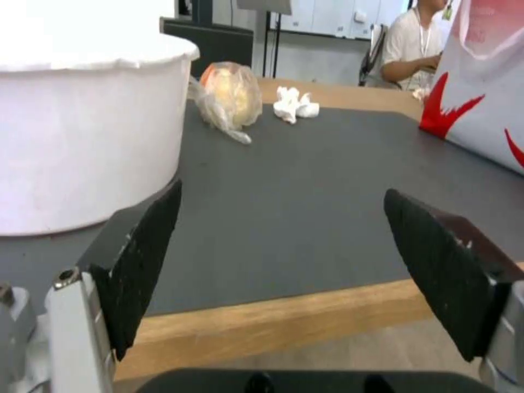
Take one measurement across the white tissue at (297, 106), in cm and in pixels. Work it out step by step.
True size ≈ 7.8 cm
Endpoints: (276, 101), (318, 111)
Size in the image = √((318 − 276)² + (111 − 101)²) = 43 px
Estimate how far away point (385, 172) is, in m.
0.335
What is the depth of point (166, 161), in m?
0.227
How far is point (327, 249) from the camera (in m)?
0.210
